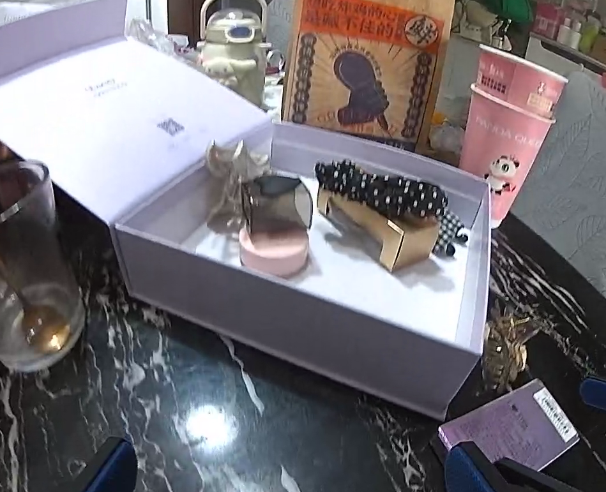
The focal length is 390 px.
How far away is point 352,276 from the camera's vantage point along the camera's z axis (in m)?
0.286

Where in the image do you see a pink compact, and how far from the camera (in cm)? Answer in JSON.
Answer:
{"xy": [275, 250], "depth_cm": 26.8}

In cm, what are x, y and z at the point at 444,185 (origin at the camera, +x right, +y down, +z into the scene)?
(13.2, -6.1, 35.2)

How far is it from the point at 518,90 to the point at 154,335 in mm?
344

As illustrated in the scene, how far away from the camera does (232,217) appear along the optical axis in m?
0.312

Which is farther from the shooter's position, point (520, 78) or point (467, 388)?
point (520, 78)

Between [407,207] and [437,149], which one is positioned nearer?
[407,207]

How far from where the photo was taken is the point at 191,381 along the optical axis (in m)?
0.206

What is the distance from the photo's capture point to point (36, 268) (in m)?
0.172

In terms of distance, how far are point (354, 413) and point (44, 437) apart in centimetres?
17.8

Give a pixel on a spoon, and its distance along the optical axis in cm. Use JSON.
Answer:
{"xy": [2, 269], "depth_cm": 15.2}

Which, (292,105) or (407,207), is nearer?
(407,207)

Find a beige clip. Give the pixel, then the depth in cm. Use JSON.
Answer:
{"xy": [229, 170], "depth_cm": 27.0}

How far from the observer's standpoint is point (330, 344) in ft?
0.667

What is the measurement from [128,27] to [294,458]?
53.1cm

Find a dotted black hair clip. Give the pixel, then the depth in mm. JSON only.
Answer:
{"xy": [385, 191], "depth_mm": 278}

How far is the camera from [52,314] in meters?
0.191

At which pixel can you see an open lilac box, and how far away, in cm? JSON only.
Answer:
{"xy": [309, 314], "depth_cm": 19.8}

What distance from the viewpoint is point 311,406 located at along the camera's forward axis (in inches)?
7.91

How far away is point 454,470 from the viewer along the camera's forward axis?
95mm

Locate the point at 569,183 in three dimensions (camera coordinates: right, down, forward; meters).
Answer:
(0.596, -0.175, 0.735)

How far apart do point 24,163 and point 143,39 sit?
13.11 inches

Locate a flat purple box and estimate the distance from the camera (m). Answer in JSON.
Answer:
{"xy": [513, 429], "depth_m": 0.178}
